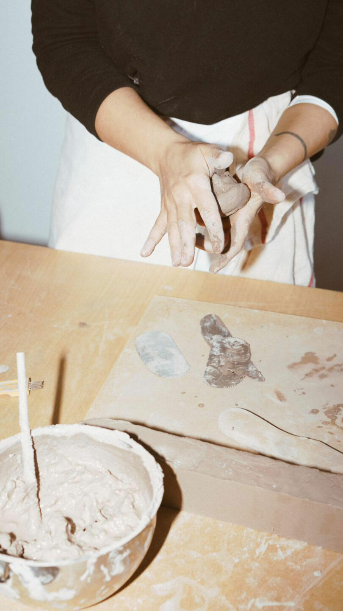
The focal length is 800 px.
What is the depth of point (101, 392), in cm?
104.1
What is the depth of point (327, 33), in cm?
131.5
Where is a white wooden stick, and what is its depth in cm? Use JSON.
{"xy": [25, 425], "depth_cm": 83.8}
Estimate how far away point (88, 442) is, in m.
0.888
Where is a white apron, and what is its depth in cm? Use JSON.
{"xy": [133, 200], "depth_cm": 143.4}
